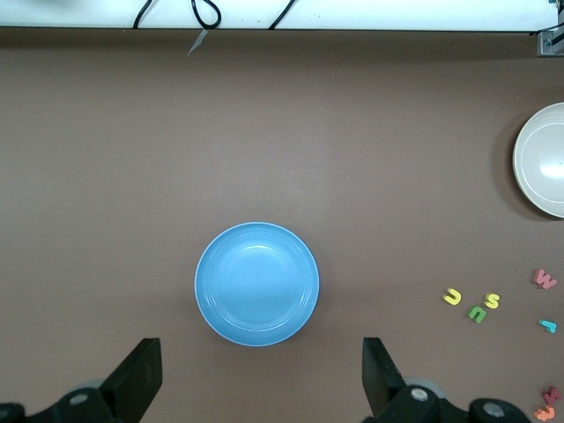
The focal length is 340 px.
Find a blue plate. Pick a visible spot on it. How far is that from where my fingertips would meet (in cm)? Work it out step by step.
Where the fingertips would meet: at (263, 344), depth ~ 16.4 cm
Blue plate: at (257, 275), depth ~ 55.9 cm
Ahead = object depth - fingertip depth = 55.9 - 16.4 = 39.5 cm
Right of the fingertips ~ -3.4 cm
Down from the fingertips ~ 3.6 cm
Total distance = sqrt(ahead**2 + right**2 + down**2) = sqrt(39.5**2 + (-3.4)**2 + 3.6**2) = 39.8 cm
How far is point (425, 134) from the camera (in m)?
0.584
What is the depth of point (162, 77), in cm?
57.0
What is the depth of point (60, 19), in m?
0.564
